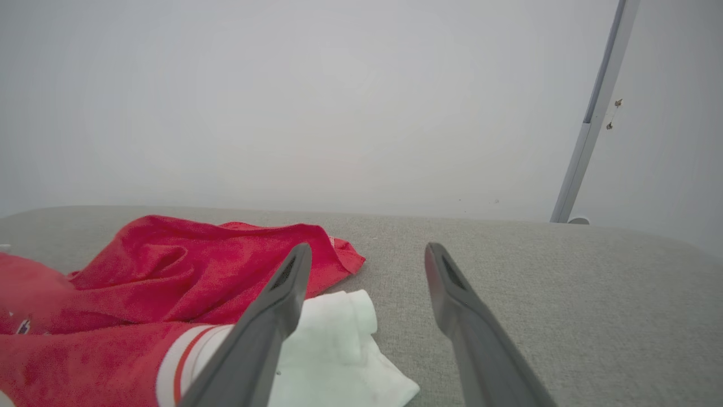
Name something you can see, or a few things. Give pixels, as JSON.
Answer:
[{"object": "slanted metal pole", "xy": [593, 113]}]

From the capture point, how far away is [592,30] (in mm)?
382

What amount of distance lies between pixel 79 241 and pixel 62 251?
0.023 m

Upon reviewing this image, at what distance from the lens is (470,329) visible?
71mm

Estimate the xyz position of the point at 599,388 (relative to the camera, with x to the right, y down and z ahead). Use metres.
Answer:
(0.149, 0.115, 0.166)

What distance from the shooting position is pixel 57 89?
19.86 inches

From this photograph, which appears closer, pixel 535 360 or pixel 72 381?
pixel 72 381

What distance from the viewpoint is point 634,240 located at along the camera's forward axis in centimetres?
32.0

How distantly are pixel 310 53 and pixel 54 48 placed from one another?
471 mm

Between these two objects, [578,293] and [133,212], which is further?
[133,212]

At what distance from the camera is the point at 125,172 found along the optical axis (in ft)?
1.871

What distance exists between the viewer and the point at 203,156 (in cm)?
53.4

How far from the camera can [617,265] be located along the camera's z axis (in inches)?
10.74

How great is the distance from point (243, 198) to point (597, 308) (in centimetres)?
55.7

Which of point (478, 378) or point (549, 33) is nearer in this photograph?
point (478, 378)

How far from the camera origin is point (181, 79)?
0.471 metres

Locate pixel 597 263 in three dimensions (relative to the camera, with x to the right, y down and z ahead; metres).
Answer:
(0.239, 0.061, 0.275)

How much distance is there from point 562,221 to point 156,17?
2.669 feet
